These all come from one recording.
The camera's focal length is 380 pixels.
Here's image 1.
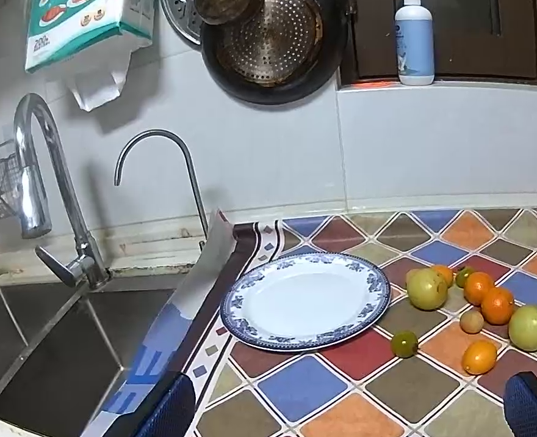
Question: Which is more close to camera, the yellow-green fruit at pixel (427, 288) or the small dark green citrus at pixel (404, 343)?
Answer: the small dark green citrus

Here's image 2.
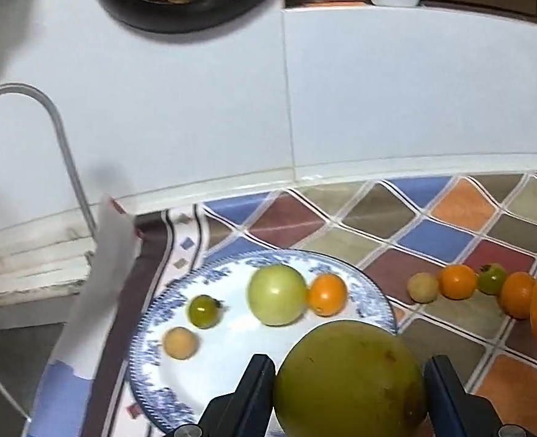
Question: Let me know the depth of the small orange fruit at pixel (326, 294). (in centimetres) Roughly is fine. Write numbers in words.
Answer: thirty centimetres

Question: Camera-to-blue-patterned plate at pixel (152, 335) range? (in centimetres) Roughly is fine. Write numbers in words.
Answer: thirty-one centimetres

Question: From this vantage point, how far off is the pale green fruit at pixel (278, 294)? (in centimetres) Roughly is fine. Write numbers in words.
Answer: twenty-eight centimetres

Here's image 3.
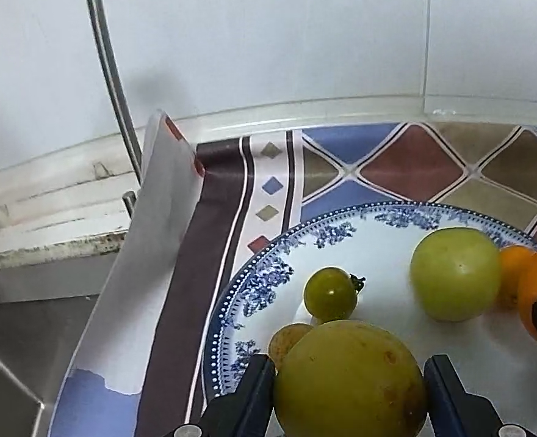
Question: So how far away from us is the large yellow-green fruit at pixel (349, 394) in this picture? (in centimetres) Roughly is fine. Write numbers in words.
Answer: nine centimetres

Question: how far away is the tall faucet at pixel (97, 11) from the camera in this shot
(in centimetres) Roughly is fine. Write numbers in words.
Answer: nineteen centimetres

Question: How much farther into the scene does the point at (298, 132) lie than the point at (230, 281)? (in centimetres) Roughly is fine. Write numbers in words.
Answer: nine centimetres

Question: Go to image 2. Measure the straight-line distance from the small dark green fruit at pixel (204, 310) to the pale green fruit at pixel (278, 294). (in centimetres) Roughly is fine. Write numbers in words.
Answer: seven centimetres

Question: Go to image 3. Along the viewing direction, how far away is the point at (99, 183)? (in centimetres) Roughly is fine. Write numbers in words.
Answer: thirty-five centimetres

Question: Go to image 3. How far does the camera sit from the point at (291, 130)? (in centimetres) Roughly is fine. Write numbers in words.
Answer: thirty centimetres

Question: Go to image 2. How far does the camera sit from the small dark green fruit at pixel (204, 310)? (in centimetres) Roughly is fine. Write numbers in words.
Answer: thirty-one centimetres

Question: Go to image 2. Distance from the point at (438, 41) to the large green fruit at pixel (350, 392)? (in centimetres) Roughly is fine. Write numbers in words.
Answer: forty-two centimetres

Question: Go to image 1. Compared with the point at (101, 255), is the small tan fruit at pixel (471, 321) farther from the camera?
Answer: no

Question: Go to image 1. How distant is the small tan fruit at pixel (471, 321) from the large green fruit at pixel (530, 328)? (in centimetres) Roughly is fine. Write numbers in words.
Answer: seven centimetres

